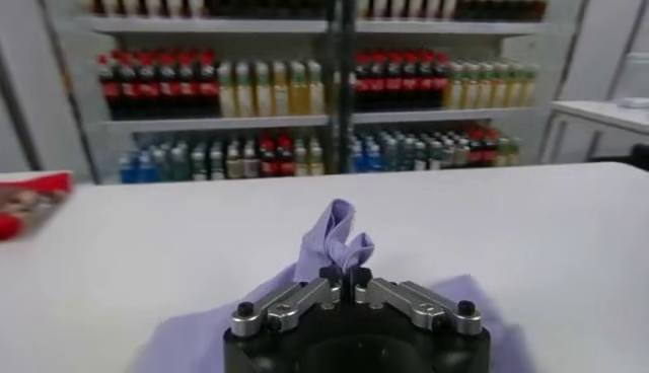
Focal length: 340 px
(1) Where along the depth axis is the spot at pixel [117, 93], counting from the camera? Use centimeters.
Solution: 125.1cm.
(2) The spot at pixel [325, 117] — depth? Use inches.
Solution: 54.6in.
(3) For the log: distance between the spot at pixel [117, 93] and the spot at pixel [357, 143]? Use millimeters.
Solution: 994mm.
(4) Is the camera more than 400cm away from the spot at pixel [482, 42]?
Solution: No.
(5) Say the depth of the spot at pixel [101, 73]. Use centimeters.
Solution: 122.3cm.
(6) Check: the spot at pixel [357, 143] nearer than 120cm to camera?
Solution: No.
